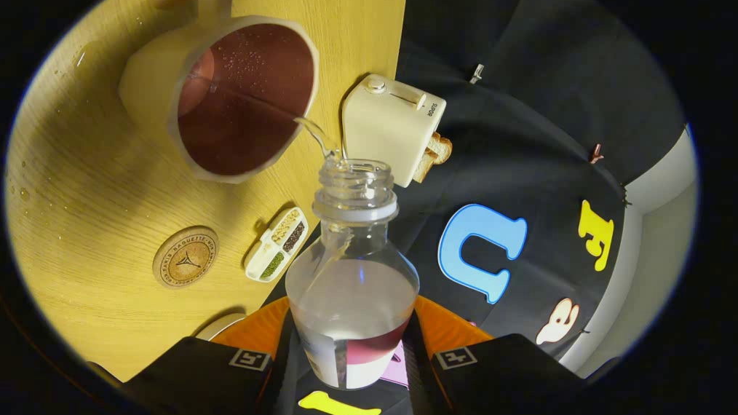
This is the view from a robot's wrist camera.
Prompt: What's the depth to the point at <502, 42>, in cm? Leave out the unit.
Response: 65.7

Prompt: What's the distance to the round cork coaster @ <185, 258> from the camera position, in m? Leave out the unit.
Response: 0.200

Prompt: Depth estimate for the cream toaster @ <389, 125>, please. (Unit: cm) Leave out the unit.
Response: 35.8

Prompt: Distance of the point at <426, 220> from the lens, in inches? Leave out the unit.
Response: 27.6

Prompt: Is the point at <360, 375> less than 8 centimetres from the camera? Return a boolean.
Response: False

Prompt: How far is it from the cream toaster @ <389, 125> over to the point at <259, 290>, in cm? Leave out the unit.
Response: 44.5

